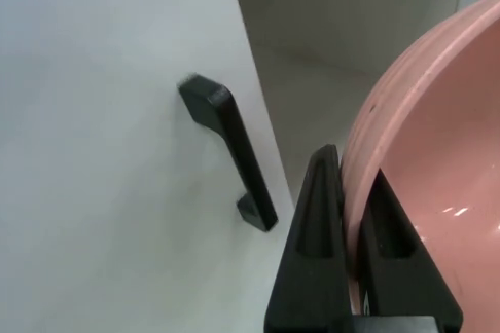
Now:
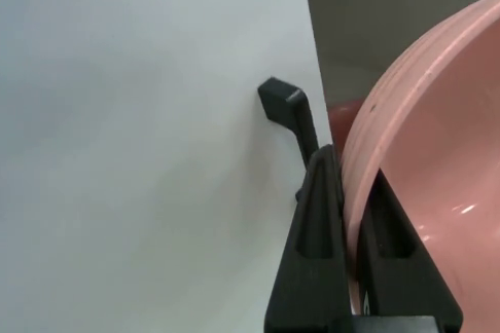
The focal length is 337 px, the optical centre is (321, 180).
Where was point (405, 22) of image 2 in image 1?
[361, 18]
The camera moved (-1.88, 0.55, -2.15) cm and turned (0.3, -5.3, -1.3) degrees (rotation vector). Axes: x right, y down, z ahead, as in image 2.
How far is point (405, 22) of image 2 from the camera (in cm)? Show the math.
In image 1: (361, 18)
Lens distortion: small
With the camera's turn undone = (361, 18) rotated by (-0.3, 5.3, 1.3) degrees = (397, 19)
Shift in x = 397 − 405 = -8 px, too small to triangulate
Estimated depth ≈ 53.0 cm
